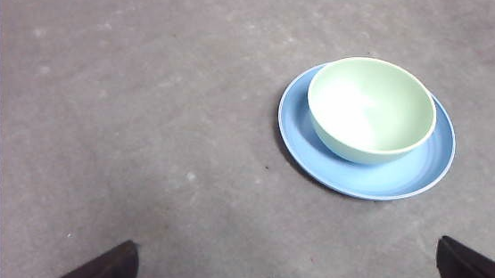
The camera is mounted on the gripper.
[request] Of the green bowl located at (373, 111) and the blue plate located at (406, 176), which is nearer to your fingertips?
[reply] the blue plate
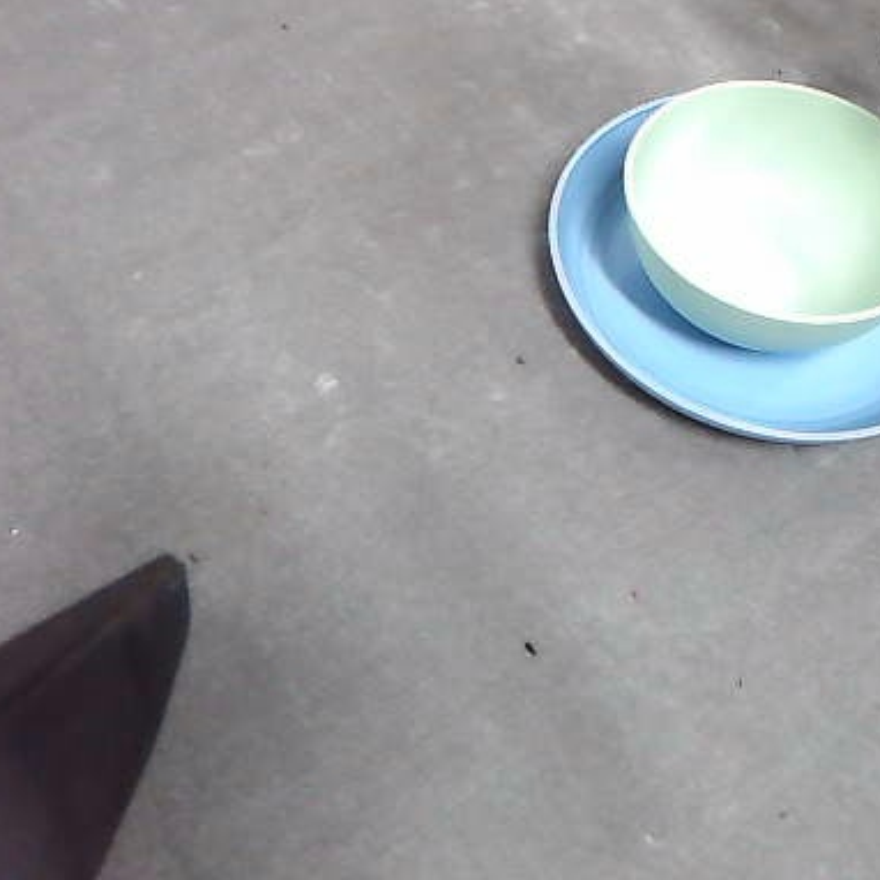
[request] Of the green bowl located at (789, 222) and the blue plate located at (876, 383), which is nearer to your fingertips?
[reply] the blue plate
